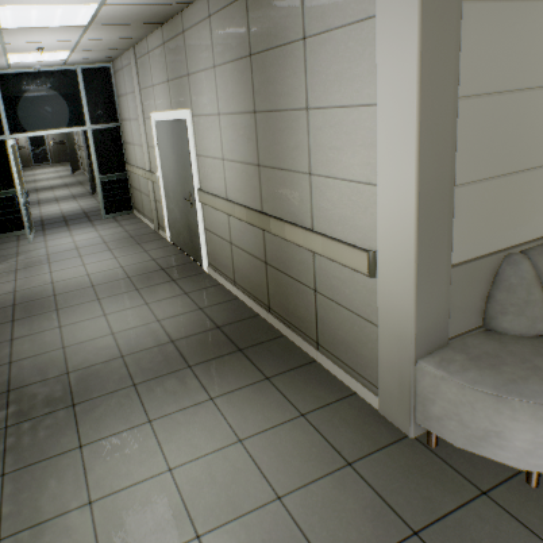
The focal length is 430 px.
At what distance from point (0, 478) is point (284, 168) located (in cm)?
303

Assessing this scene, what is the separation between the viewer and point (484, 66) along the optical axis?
2.51 metres

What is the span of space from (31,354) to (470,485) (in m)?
3.76

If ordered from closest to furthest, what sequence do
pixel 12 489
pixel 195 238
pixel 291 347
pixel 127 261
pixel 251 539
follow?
1. pixel 251 539
2. pixel 12 489
3. pixel 291 347
4. pixel 195 238
5. pixel 127 261

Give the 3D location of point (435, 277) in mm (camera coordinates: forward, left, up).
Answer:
(2769, -953, -12)

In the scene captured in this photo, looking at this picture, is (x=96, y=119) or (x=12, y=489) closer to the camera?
(x=12, y=489)

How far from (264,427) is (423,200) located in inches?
73.3

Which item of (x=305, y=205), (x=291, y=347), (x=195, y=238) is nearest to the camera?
(x=305, y=205)

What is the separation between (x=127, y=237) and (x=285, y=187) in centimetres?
497

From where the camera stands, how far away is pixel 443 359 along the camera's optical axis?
2817 mm

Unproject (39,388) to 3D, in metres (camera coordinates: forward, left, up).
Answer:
(3.64, 2.02, -1.00)

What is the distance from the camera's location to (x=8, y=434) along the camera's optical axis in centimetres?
315

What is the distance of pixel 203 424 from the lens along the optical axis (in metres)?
3.23

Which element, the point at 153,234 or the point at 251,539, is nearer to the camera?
the point at 251,539

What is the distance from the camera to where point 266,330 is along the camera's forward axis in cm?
443

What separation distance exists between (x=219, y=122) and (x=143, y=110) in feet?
10.5

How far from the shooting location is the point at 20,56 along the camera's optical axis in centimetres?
608

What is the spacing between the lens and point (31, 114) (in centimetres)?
785

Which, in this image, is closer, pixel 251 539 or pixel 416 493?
pixel 251 539

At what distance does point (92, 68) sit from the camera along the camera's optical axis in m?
8.15

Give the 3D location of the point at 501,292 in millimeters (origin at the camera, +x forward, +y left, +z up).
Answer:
(3007, -1423, -102)

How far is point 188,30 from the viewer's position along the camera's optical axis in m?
4.60

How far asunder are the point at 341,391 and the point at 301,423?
47 centimetres
